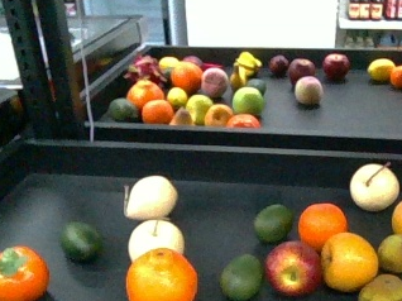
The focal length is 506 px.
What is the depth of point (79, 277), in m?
0.77
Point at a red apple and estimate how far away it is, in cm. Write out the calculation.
Position in the image: (293, 267)
Endpoints: (265, 268), (320, 268)
Size in pixels = 320 - 265 = 55 px
True size ≈ 7.7 cm
Distance = focal length × true size / size in pixels = 506 × 7.7 / 55 = 70.8 cm
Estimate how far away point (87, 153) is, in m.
1.04
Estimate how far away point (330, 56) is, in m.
1.57
